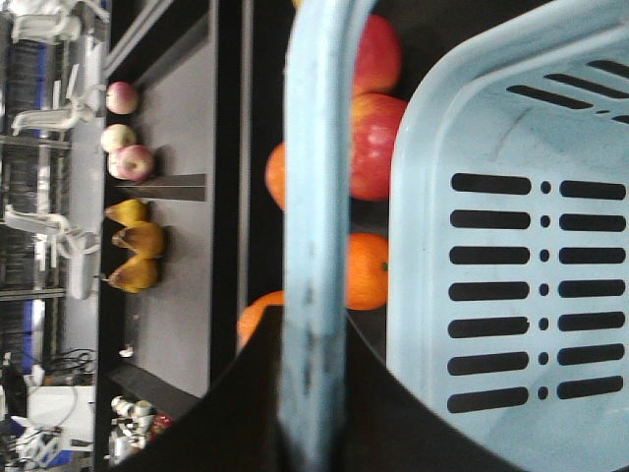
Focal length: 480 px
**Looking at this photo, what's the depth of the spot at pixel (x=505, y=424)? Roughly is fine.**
0.23 meters

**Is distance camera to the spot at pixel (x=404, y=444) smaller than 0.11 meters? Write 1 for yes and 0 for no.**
1

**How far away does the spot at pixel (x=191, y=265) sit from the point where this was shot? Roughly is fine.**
0.93 meters

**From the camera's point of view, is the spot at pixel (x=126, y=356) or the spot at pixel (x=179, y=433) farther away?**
the spot at pixel (x=126, y=356)

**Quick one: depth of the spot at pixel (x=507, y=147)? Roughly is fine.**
0.23 meters

